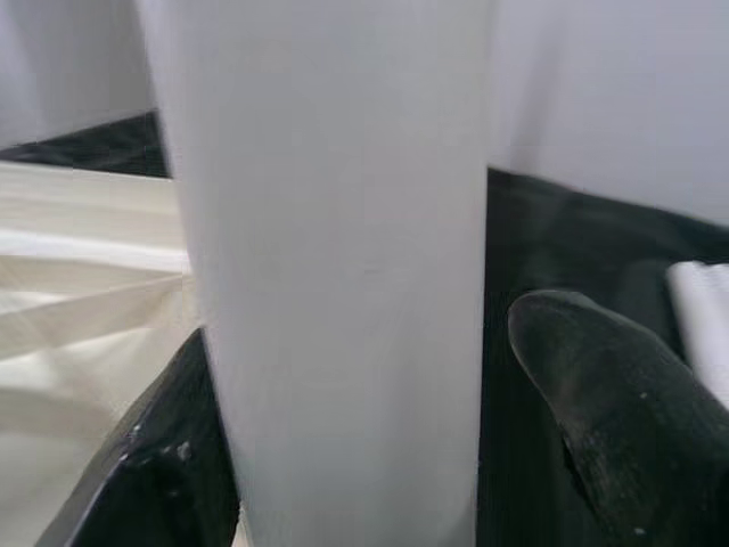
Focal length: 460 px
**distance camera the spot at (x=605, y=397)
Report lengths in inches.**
Close to 2.6in.

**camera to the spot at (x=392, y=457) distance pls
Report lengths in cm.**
It's about 6.1cm away.

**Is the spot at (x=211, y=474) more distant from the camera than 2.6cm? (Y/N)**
Y

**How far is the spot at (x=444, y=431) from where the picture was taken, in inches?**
The spot at (x=444, y=431) sits about 2.6in away.

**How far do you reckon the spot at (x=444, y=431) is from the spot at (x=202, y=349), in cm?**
~3.8cm

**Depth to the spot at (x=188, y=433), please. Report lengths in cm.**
About 6.1cm from the camera.

